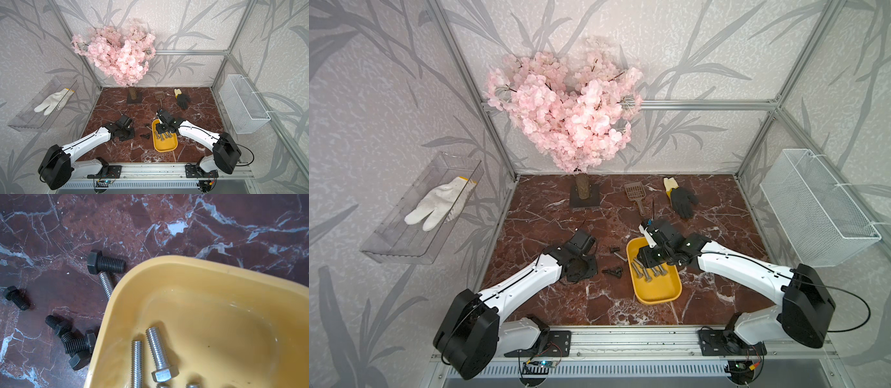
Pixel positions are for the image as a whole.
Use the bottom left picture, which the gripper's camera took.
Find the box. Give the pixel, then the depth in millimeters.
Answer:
[302,315], 137 millimeters

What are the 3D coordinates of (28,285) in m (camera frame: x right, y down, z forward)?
(-0.172, -0.007, 0.230)

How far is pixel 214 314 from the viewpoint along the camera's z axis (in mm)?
188

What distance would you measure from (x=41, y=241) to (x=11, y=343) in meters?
0.137

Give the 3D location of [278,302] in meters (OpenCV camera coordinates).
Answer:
(0.090, 0.009, 0.142)

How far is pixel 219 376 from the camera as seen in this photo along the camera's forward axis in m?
0.178

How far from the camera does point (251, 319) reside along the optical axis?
18.1 centimetres

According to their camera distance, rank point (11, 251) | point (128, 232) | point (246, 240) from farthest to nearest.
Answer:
point (11, 251) → point (128, 232) → point (246, 240)

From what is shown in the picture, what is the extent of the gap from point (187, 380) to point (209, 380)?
2.1cm

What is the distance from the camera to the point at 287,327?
0.524ft

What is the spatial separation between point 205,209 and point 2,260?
27.8 centimetres

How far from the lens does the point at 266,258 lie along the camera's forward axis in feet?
0.635

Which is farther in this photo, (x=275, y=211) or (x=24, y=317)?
(x=24, y=317)

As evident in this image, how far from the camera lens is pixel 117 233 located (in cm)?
22.1

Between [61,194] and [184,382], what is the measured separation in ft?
0.872

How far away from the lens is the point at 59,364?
0.208 metres

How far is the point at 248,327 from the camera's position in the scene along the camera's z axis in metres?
0.181

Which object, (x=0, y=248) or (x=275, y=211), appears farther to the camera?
(x=0, y=248)
